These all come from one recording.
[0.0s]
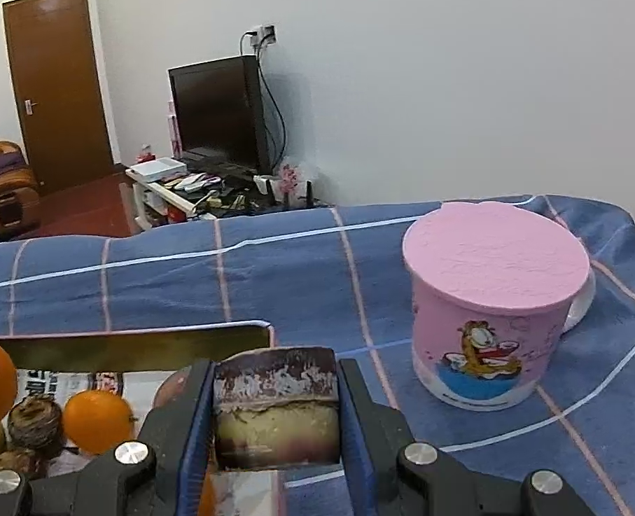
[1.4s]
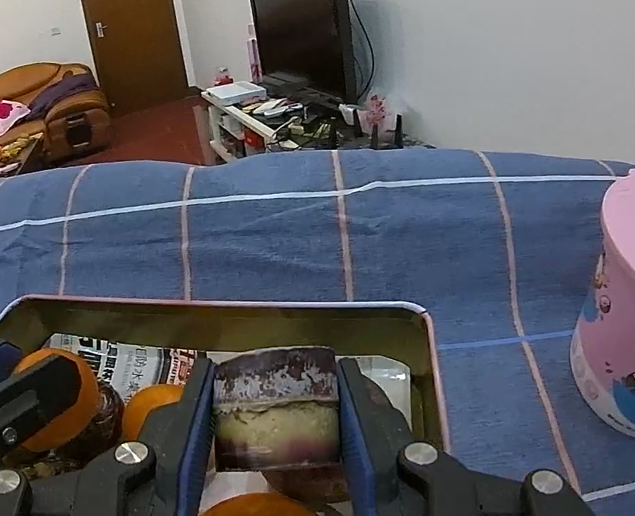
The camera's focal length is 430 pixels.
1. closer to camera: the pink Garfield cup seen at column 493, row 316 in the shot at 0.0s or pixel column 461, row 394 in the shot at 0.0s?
the pink Garfield cup seen at column 493, row 316 in the shot at 0.0s
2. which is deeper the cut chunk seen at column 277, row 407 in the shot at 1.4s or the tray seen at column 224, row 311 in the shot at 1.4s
the tray
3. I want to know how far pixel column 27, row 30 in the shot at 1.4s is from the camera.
291.4 cm
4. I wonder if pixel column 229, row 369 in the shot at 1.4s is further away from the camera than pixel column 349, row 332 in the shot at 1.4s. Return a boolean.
false
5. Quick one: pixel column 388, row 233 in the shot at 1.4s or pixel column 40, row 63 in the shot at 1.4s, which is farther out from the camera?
pixel column 40, row 63 in the shot at 1.4s
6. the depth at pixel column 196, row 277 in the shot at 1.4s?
23.5 cm
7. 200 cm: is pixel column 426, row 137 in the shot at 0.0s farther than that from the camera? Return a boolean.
false
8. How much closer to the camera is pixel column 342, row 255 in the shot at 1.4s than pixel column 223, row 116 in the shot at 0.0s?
141.1 cm
